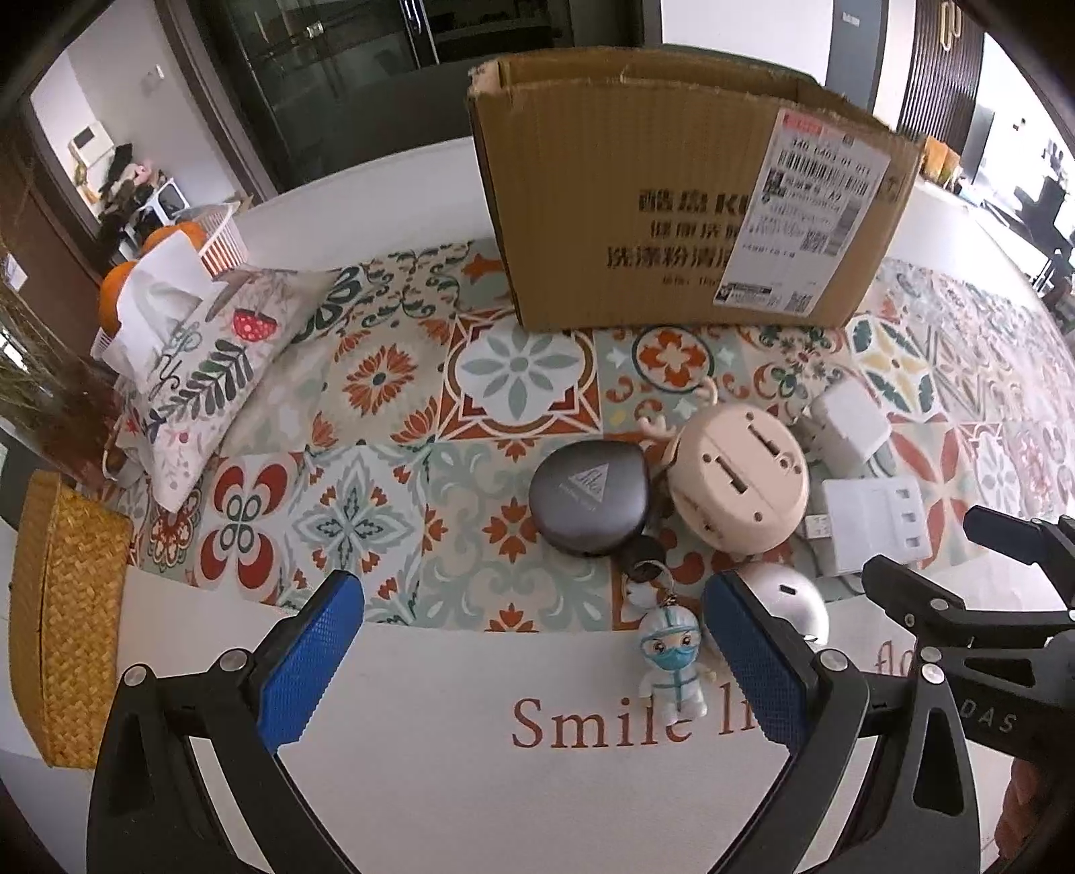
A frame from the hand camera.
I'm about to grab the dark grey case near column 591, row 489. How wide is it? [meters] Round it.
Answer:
about 0.05 m
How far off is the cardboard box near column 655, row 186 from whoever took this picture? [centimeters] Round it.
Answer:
about 15 cm
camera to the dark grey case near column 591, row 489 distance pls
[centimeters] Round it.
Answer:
about 18 cm
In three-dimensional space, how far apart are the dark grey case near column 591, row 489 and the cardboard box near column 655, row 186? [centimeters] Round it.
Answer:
about 14 cm
